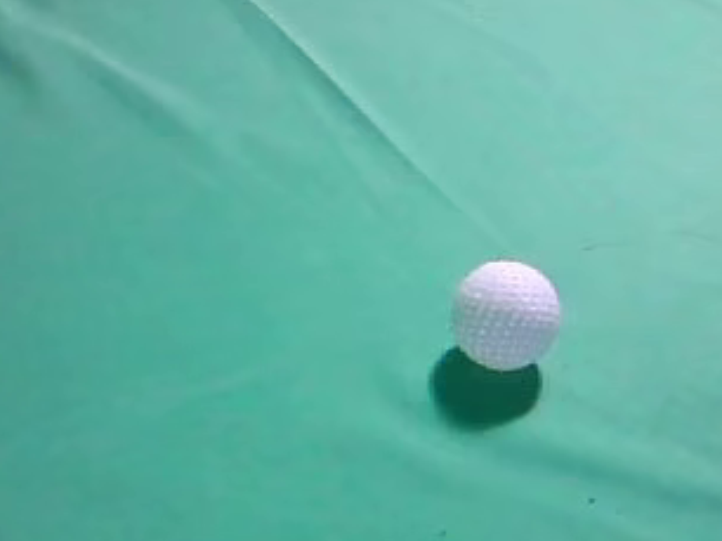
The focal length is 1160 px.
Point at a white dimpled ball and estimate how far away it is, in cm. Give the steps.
Position in the image: (506, 317)
Edges: (507, 261), (507, 369)
Size in the image = 369 − 261 = 108 px
Real size ≈ 3.9 cm
Distance from the camera = focal length × real size ÷ size in the image = 1160 × 3.9 ÷ 108 = 41.9 cm
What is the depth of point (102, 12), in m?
0.637
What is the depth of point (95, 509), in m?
0.388
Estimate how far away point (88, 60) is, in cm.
59.9
